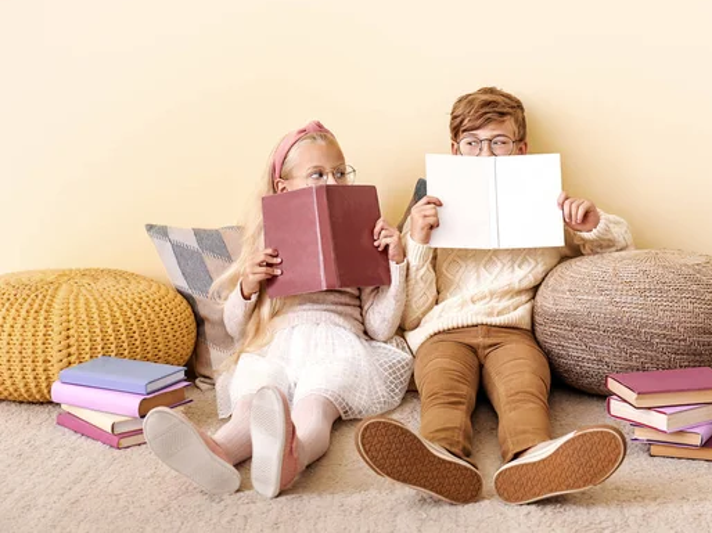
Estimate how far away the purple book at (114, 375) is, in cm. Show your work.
Edge pixels: (65, 368), (179, 382)
Real size: about 22.7 cm
Apparent size = sqrt((179 - 65)^2 + (382 - 368)^2) = 115 px
Focal length: about 840 px
Distance from the camera = focal length * real size / apparent size = 840 * 22.7 / 115 = 165.8 cm
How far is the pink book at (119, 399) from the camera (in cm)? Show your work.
Edge pixels: (51, 399), (186, 399)
Real size: about 26.5 cm
Apparent size = 186 - 51 = 135 px
Distance from the camera = focal length * real size / apparent size = 840 * 26.5 / 135 = 164.9 cm
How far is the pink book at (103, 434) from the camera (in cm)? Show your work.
Edge pixels: (56, 421), (145, 442)
Real size: about 17.9 cm
Apparent size = sqrt((145 - 56)^2 + (442 - 421)^2) = 91 px
Distance from the camera = focal length * real size / apparent size = 840 * 17.9 / 91 = 165.2 cm
